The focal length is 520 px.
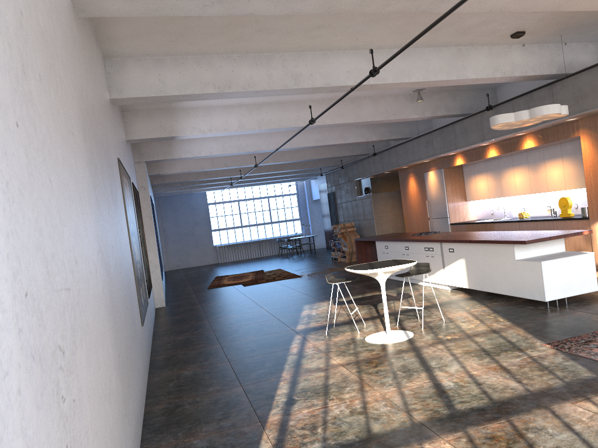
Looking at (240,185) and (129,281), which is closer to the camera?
(129,281)

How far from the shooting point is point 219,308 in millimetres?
10942

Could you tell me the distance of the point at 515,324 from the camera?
21.2ft

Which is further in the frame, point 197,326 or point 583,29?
point 197,326

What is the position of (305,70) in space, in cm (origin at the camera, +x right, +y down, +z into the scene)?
(-22, -230, 723)

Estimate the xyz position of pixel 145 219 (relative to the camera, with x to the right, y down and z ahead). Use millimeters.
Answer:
(-4137, -384, 12203)

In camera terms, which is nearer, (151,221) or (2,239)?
(2,239)

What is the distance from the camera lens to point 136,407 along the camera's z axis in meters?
4.38

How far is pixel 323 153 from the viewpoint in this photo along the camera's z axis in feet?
53.8

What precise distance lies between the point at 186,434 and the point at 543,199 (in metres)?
9.10

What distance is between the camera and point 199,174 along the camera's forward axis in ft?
59.2

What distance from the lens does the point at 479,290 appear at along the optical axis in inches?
356

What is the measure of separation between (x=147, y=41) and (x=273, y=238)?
20144mm

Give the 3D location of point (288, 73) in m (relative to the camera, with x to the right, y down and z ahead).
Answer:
(-0.46, -2.24, 7.16)

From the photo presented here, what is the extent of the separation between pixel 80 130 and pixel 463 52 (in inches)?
251

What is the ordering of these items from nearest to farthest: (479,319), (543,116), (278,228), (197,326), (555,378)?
(555,378) → (479,319) → (543,116) → (197,326) → (278,228)

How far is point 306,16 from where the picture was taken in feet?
19.5

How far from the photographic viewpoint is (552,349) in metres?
5.29

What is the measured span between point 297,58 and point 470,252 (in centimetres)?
417

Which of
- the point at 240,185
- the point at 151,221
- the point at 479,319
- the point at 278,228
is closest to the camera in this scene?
the point at 479,319

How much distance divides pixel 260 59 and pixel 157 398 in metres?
4.51

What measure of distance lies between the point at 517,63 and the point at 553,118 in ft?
3.90

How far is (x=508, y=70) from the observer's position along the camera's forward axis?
26.9 ft
